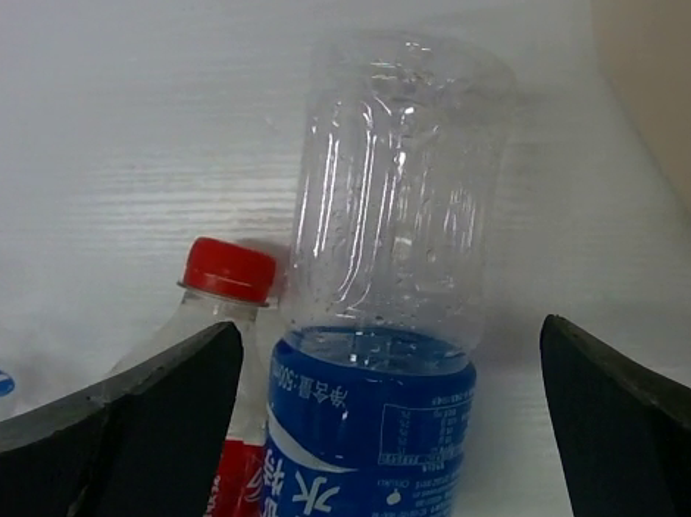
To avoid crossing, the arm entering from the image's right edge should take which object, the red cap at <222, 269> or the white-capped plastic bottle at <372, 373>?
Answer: the white-capped plastic bottle
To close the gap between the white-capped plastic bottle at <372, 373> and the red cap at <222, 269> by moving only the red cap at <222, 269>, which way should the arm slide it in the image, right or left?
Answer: right
